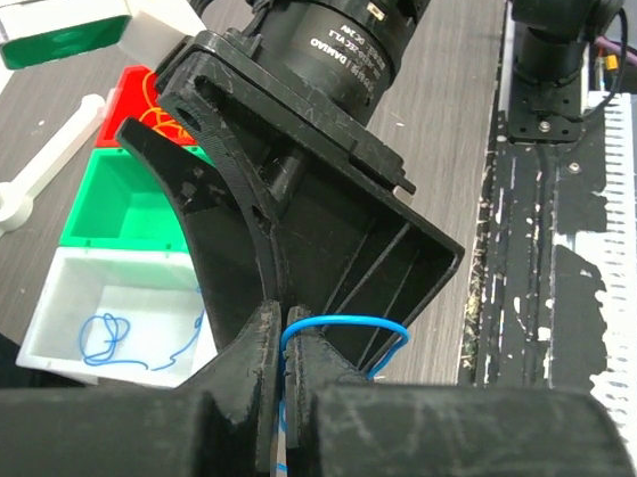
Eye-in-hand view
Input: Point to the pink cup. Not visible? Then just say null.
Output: null
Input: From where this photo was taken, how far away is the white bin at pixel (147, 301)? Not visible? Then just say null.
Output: 51.9 cm.
